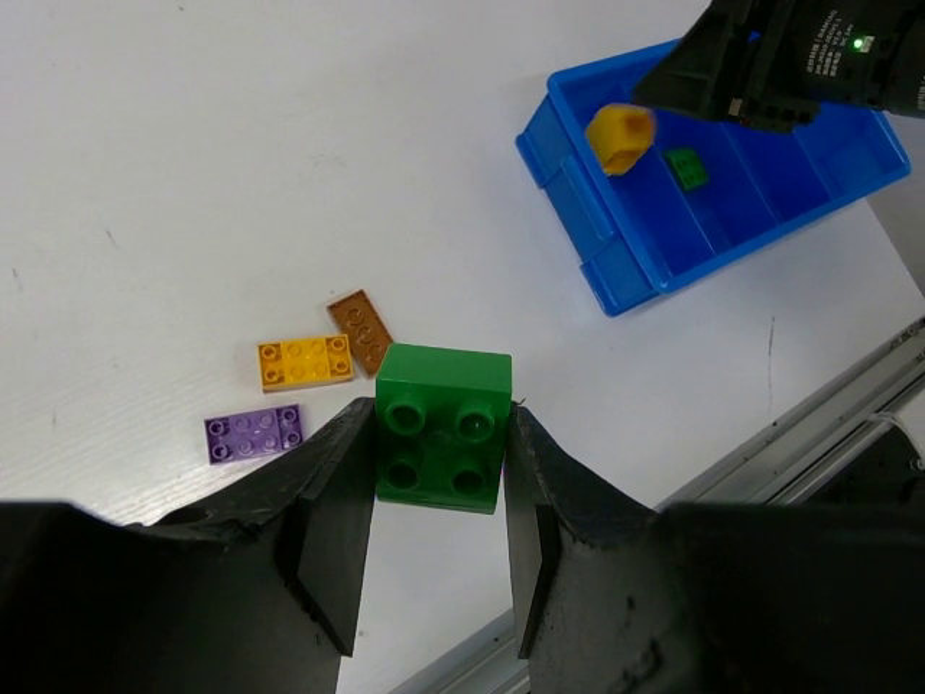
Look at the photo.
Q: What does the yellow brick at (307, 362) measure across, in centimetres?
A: 3.3
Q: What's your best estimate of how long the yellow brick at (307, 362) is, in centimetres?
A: 6.2
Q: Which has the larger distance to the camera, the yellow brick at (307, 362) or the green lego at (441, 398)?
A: yellow brick
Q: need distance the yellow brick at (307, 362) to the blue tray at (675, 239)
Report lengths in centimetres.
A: 34.1
